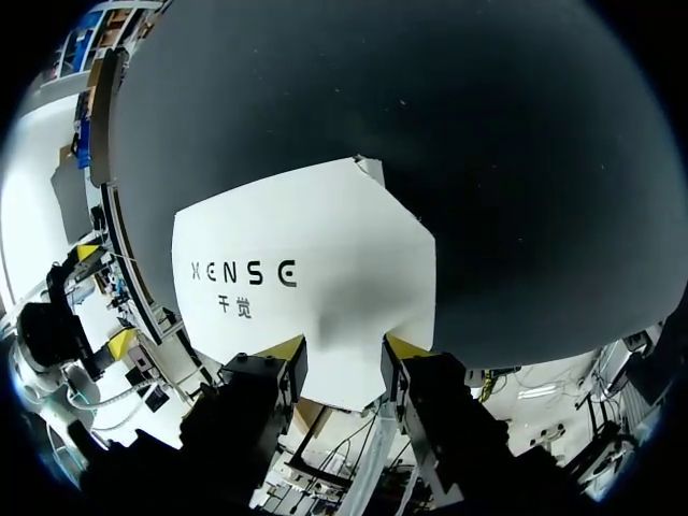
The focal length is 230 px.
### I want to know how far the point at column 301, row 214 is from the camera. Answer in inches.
4.9 inches

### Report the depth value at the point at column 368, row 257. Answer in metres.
0.117 metres

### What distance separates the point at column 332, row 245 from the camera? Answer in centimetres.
12.2 centimetres

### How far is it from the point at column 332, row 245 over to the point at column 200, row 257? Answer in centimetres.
13.8 centimetres

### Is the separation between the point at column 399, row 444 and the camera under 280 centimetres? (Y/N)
Y

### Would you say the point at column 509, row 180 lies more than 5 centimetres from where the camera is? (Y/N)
Y

